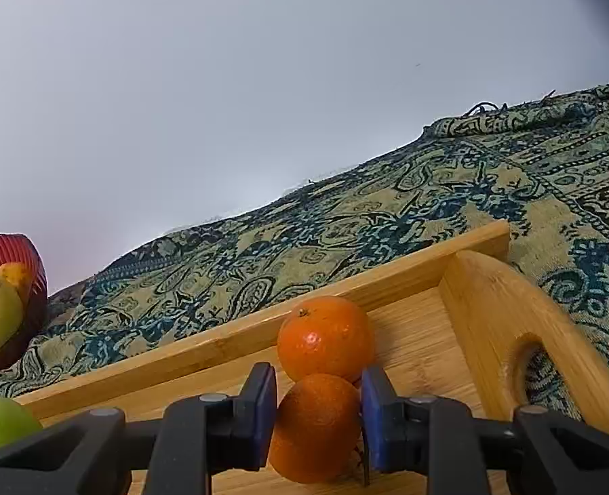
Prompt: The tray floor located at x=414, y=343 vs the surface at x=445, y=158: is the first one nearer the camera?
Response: yes

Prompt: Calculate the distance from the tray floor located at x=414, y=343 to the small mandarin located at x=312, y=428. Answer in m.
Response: 0.093 m

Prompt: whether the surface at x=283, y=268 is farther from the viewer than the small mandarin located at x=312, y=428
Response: yes

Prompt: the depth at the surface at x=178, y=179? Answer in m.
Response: 0.621 m

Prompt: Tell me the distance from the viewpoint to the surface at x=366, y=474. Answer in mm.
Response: 166 mm

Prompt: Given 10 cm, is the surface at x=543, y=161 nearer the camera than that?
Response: no

